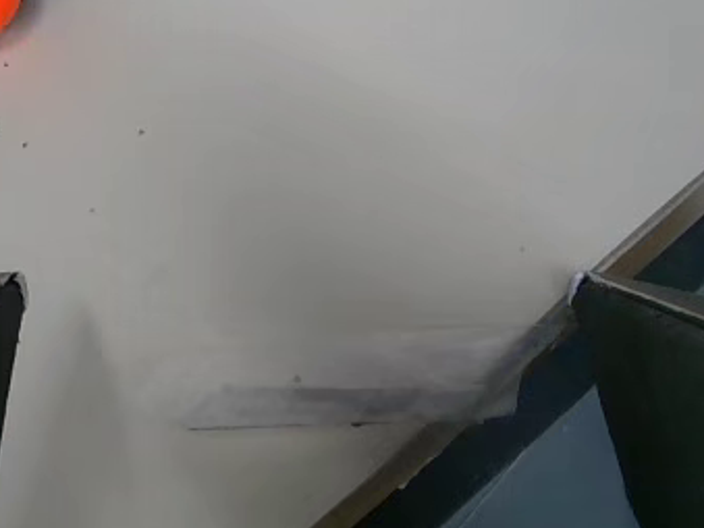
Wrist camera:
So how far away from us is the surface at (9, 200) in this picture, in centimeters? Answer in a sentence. From the lens, the surface at (9, 200) is about 13.9 centimeters away.
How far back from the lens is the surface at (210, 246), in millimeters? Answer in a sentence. In camera coordinates, the surface at (210, 246) has a depth of 124 millimeters.
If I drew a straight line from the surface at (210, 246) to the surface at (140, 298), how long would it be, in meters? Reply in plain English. Straight-line distance, the surface at (210, 246) to the surface at (140, 298): 0.013 meters.
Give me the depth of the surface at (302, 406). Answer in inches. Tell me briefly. The depth of the surface at (302, 406) is 4.4 inches.
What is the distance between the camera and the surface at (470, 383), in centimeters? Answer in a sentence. In this image, the depth of the surface at (470, 383) is roughly 11.0 centimeters.
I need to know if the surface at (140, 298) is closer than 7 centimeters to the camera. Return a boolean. False
